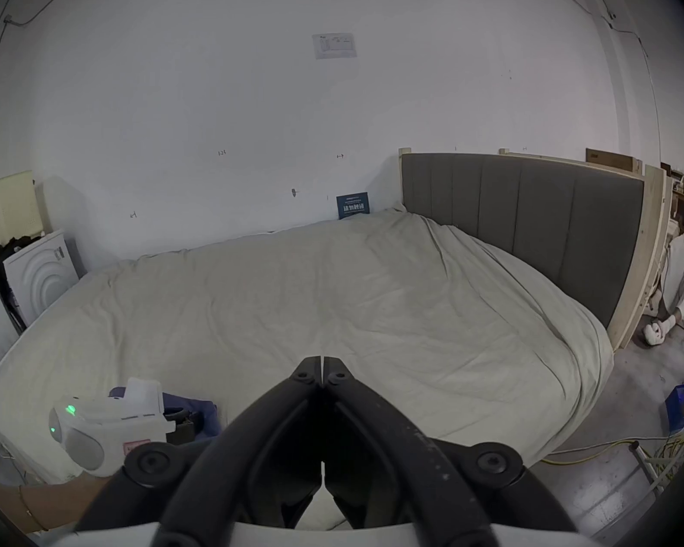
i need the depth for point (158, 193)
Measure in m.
1.041 metres

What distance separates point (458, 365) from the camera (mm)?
370 millimetres

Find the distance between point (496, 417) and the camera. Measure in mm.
272 millimetres

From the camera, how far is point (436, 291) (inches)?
21.8 inches

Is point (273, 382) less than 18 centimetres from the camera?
no

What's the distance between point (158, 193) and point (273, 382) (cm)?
126.6 centimetres

